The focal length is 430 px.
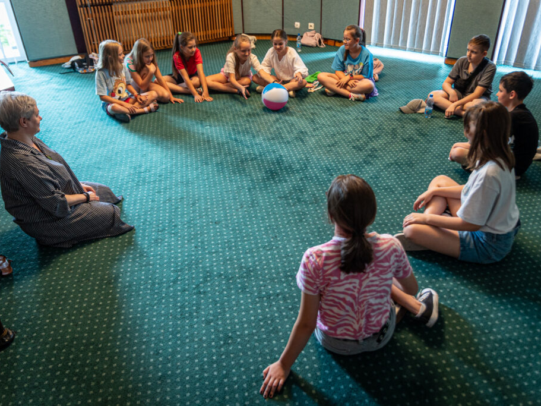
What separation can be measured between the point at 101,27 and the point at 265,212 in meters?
4.54

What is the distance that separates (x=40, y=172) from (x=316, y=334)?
1.56m

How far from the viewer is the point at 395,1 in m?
5.56

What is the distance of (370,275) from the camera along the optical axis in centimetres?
140

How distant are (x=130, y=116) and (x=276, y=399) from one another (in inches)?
128

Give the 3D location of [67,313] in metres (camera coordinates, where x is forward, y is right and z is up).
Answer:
(1.98, -0.94, -0.51)

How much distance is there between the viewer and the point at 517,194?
278cm

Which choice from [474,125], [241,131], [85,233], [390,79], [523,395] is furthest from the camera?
[390,79]

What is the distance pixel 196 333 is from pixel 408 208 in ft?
4.95

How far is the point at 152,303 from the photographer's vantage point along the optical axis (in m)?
2.02

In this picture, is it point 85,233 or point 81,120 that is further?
point 81,120

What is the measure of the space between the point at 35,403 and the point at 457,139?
10.7 feet

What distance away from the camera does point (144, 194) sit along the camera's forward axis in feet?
9.48

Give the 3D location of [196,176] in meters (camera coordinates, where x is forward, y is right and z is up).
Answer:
(3.09, -0.53, 0.19)

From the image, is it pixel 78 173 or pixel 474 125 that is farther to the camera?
pixel 78 173

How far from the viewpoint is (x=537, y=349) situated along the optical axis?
5.71ft

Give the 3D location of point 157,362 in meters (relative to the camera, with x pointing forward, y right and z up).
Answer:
(1.73, -0.46, -0.64)

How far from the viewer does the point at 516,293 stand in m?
2.00

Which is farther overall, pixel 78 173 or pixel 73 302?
pixel 78 173

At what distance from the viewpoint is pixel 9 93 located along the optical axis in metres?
2.10

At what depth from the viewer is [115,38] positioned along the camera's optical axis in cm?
590

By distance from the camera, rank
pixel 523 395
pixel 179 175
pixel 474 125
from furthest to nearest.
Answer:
pixel 179 175 > pixel 474 125 > pixel 523 395

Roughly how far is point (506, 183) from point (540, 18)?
3937 millimetres
